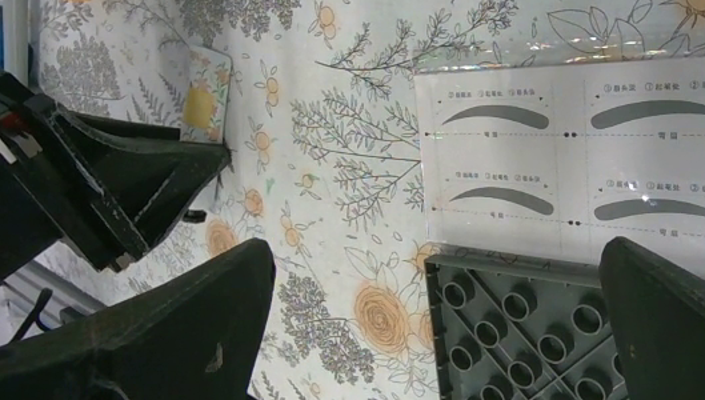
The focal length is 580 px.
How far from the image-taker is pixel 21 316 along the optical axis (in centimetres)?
79.6

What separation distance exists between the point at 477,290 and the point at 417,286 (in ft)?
0.14

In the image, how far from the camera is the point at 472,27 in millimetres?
237

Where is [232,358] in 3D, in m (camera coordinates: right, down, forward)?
(-0.024, 0.033, 0.125)

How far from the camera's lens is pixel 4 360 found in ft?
0.26

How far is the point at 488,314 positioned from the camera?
25.9cm

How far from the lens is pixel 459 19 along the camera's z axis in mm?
240

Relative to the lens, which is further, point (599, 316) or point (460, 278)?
point (460, 278)

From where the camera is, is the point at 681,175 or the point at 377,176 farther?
the point at 377,176

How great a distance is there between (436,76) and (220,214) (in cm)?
21.0

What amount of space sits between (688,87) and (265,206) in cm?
25.7

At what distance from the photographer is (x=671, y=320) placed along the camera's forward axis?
0.319 feet

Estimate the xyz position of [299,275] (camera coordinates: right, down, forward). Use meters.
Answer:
(-0.031, 0.046, 0.365)

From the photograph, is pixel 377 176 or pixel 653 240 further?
pixel 377 176

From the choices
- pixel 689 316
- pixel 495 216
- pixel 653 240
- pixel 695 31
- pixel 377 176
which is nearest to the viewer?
pixel 689 316

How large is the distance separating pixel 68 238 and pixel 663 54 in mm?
283

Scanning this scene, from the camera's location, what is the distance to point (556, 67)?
0.698 ft

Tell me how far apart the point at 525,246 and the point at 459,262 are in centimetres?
3.2

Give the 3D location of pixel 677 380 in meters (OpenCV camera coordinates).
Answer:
(0.057, 0.032, 0.095)

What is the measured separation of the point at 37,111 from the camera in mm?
281

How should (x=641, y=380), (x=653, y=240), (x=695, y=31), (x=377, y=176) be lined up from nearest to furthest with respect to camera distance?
(x=641, y=380)
(x=695, y=31)
(x=653, y=240)
(x=377, y=176)

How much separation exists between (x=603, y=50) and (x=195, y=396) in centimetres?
17.5

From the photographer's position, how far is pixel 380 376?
336 millimetres
